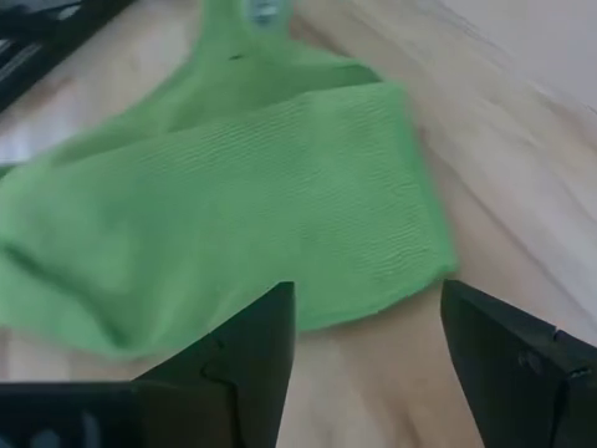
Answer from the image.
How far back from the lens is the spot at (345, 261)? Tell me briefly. I'd say 161 millimetres.
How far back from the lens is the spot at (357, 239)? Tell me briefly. I'd say 162 millimetres.
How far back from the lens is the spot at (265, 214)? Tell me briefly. I'd say 181 millimetres.
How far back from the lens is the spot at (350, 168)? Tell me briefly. I'd say 169 millimetres.
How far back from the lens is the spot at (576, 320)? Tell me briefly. I'd say 119 millimetres.
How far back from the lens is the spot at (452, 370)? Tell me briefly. I'd say 131 millimetres.
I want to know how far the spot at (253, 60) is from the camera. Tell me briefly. Its depth is about 241 millimetres.
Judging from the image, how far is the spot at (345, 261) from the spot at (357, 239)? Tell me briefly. About 10 millimetres, straight-line.
